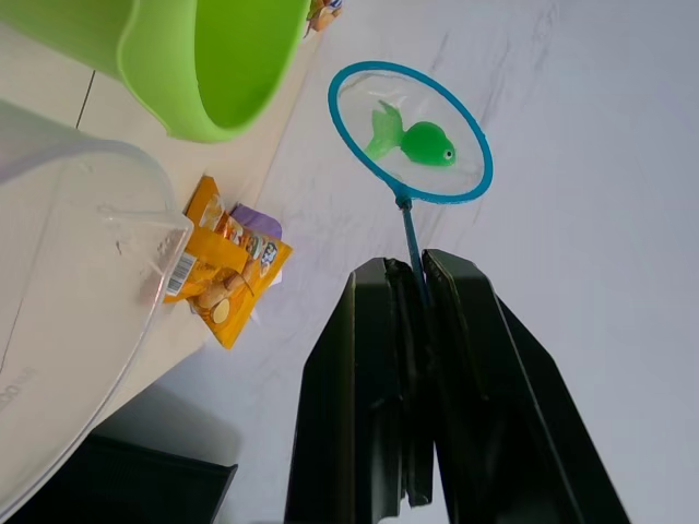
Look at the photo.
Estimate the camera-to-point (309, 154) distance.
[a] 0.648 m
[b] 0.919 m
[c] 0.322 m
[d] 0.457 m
a
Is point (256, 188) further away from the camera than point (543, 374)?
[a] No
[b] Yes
b
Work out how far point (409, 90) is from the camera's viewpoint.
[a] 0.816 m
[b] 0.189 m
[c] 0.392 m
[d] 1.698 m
b
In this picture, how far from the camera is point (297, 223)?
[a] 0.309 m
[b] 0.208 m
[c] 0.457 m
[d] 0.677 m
d
